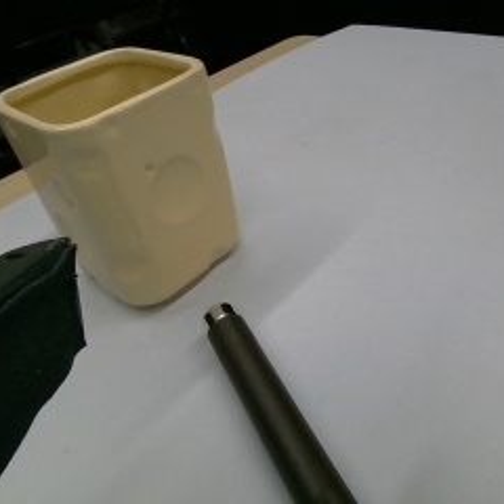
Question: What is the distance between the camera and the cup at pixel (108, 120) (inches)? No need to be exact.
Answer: Roughly 7 inches.

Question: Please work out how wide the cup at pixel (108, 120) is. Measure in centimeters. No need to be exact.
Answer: About 10 centimeters across.

